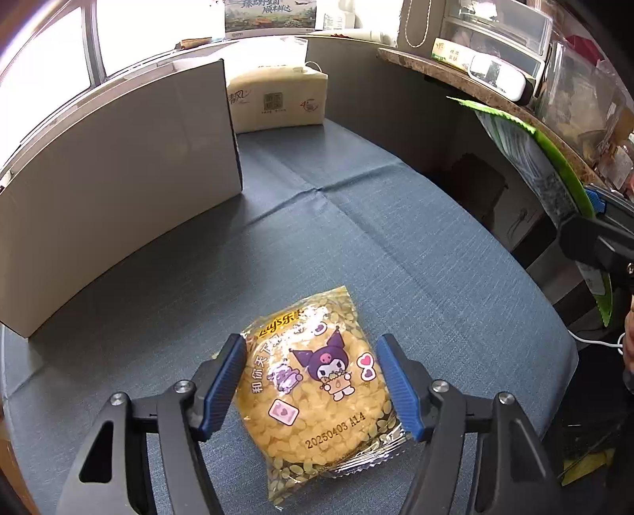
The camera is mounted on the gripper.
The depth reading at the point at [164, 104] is 10 cm.
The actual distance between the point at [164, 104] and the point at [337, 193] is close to 16 cm.
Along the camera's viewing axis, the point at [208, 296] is 15 cm out.
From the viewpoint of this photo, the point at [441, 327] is 14 cm away.
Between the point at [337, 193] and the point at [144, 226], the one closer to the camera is the point at [144, 226].
